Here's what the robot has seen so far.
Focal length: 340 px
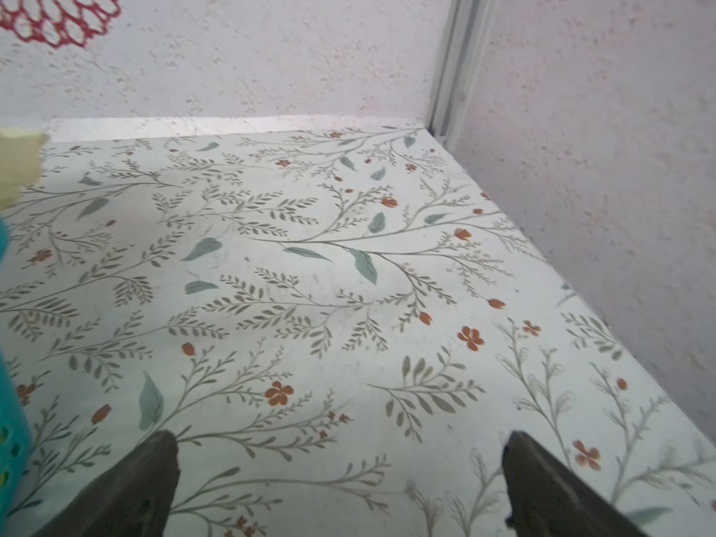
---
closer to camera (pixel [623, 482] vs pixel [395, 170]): pixel [623, 482]
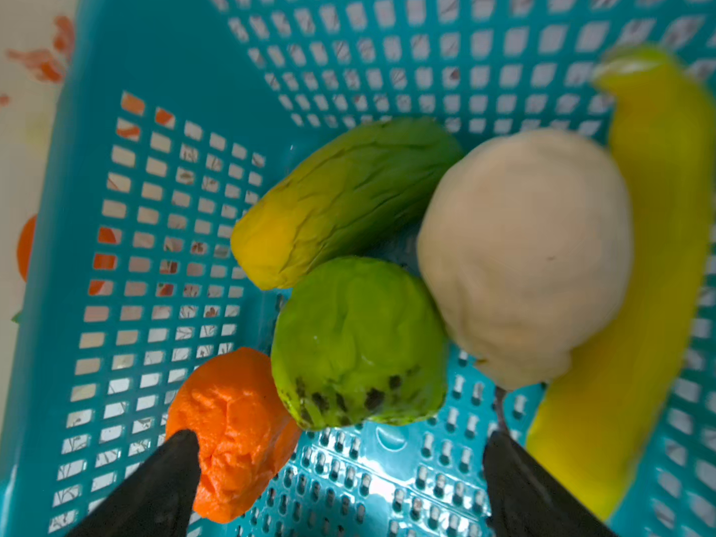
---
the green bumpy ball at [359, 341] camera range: 111 millimetres
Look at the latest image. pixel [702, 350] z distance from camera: 123 millimetres
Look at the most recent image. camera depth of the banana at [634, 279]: 120 millimetres
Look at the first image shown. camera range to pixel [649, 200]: 270 millimetres
